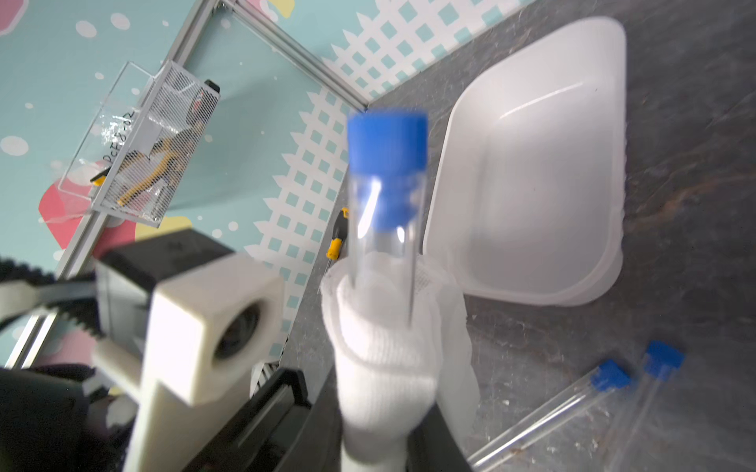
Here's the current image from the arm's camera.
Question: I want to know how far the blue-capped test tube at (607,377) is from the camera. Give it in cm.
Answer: 18.9 cm

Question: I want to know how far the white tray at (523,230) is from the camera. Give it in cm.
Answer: 27.8 cm

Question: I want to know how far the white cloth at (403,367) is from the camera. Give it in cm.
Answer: 6.3 cm

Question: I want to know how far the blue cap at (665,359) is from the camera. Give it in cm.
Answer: 17.2 cm

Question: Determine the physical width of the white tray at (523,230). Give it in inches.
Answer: 6.7 in

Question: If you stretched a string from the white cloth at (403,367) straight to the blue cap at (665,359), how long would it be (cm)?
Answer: 22.0 cm

